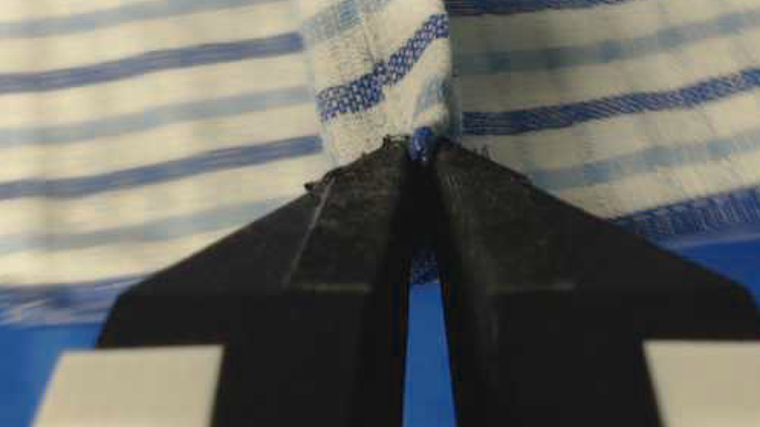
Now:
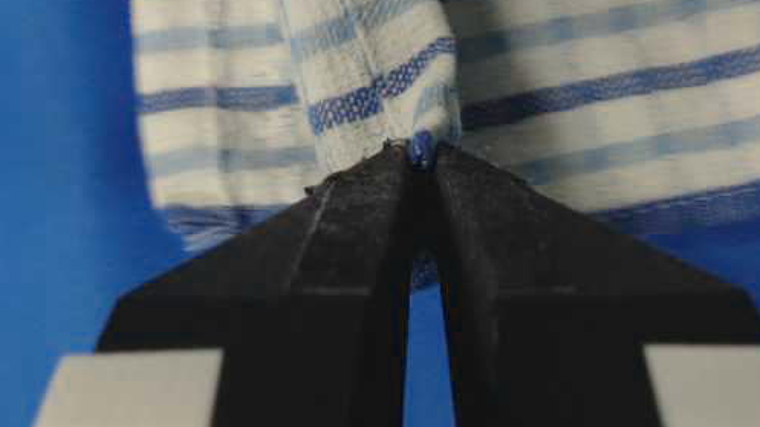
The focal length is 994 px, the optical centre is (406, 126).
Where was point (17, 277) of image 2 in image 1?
out of view
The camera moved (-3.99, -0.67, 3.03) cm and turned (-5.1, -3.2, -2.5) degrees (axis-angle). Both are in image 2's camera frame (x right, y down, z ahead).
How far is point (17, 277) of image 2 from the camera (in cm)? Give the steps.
In image 1: out of view, so can't triangulate
Depth by eye ~ 22.1 cm
